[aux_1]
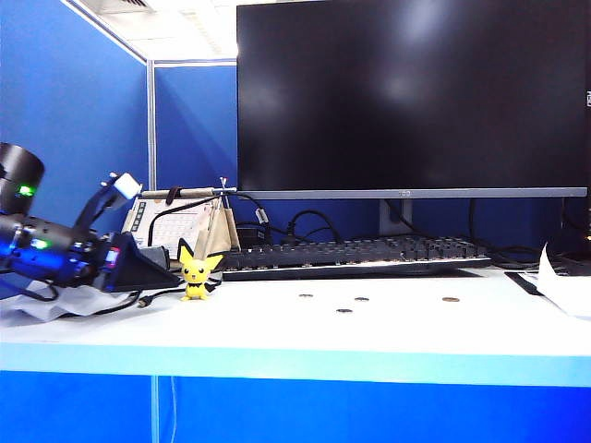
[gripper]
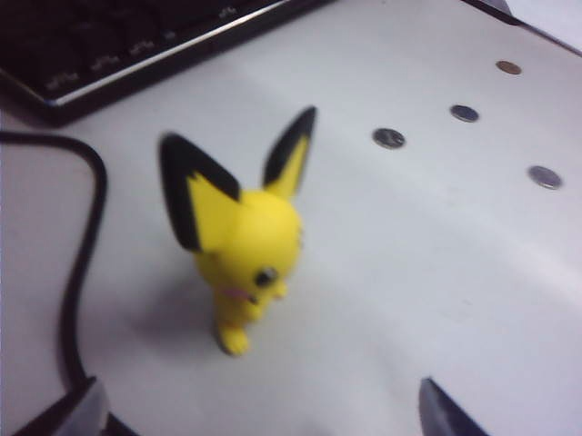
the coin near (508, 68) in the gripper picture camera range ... 33 centimeters.
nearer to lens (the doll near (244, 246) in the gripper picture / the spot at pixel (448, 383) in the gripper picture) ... The doll near (244, 246) in the gripper picture.
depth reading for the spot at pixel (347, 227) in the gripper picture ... 18 centimeters.
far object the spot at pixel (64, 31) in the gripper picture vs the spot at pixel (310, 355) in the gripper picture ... The spot at pixel (64, 31) in the gripper picture.
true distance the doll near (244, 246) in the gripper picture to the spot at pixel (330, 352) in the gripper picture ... 6 centimeters.
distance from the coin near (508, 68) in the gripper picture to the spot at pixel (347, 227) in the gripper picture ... 25 centimeters.
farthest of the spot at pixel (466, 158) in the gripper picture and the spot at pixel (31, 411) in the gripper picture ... The spot at pixel (466, 158) in the gripper picture.
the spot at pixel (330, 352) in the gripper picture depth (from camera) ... 14 centimeters.
